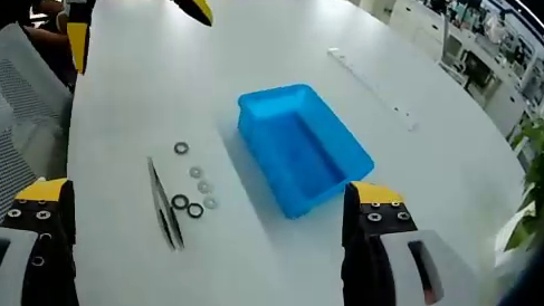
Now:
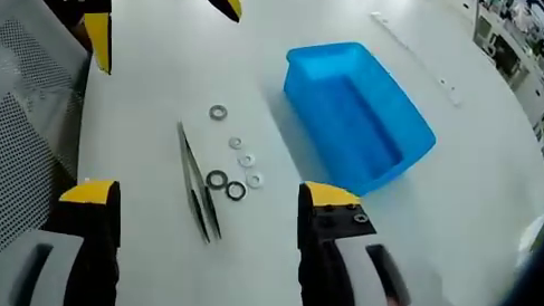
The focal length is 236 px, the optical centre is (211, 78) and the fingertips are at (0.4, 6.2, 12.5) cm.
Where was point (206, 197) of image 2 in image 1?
[171, 216]
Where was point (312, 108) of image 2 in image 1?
[259, 143]
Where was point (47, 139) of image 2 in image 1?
[36, 172]
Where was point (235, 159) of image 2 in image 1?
[195, 185]
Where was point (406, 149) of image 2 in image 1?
[347, 172]
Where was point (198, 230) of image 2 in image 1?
[165, 242]
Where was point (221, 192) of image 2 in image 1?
[184, 212]
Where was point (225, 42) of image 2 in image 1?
[189, 84]
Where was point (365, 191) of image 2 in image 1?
[305, 209]
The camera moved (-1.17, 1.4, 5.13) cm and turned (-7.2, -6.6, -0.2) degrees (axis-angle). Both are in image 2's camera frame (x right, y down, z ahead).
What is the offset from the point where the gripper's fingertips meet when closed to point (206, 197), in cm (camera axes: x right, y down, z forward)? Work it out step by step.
Same point in image 1: (171, 216)
Lens distortion: too large to triangulate
Estimated depth ≈ 18.2 cm
Right of the camera ≈ -0.5 cm
Down from the camera ≈ 10.1 cm
From the fingertips = (right, down, depth) - fingertips = (-0.5, 10.1, 18.2) - (0.4, 6.2, 12.5) = (-0.9, 3.9, 5.7) cm
Between the fingers? no
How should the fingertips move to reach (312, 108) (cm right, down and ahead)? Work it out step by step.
Same point in image 1: (259, 143)
Lens distortion: too large to triangulate
Estimated depth ≈ 21.6 cm
Right of the camera ≈ 9.9 cm
Down from the camera ≈ 3.0 cm
From the fingertips = (right, down, depth) - fingertips = (9.9, 3.0, 21.6) - (0.4, 6.2, 12.5) = (9.5, -3.2, 9.1) cm
Between the fingers? no
